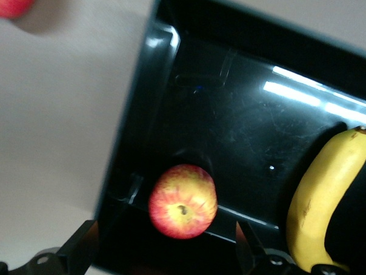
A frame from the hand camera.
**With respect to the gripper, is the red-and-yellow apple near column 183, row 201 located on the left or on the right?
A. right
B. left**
A

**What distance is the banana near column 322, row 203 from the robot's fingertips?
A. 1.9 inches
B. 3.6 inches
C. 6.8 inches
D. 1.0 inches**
C

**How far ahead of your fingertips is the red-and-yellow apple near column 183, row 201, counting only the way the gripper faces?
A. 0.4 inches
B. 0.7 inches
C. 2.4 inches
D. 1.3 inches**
C

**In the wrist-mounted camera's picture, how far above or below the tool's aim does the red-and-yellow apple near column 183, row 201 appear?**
0.1 inches up

